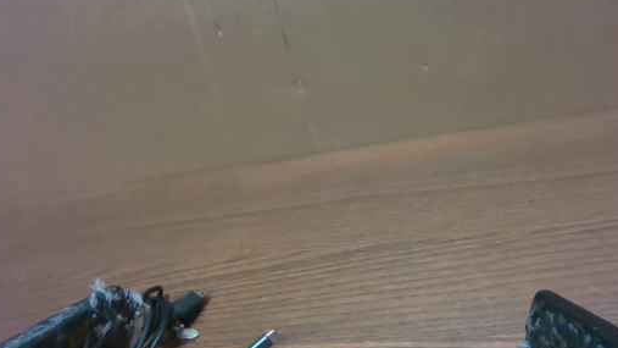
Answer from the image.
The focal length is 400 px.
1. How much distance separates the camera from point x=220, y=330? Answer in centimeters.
Around 36.0 cm
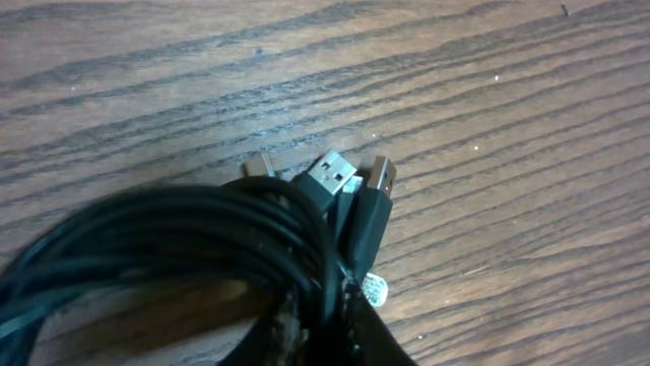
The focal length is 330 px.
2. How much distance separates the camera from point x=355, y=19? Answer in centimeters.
Around 13.3 cm
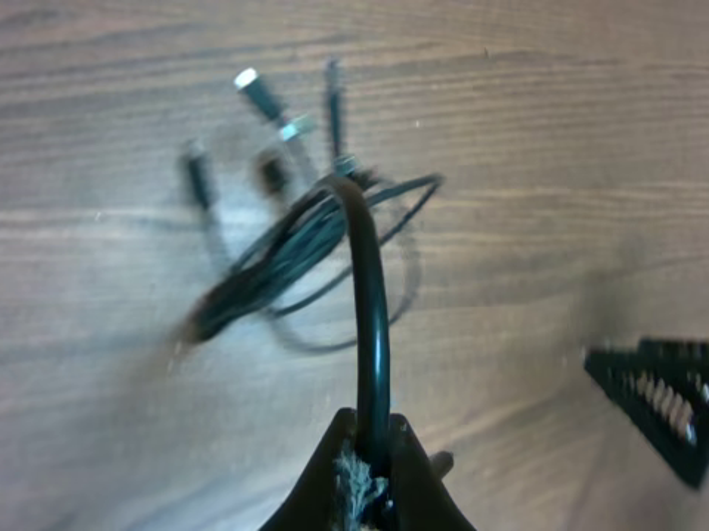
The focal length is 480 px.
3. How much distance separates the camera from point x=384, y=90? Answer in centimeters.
Around 34.9 cm
